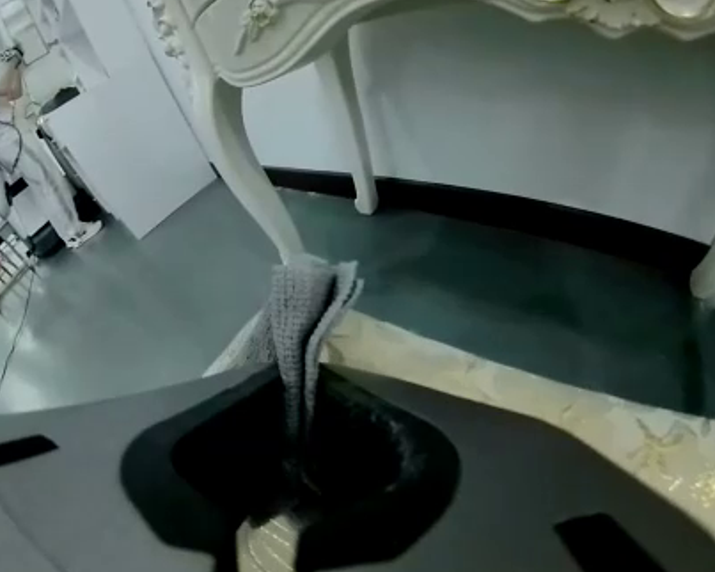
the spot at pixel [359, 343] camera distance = 0.130 metres.
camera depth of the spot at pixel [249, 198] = 0.425 metres.
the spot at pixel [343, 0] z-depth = 0.127 metres.
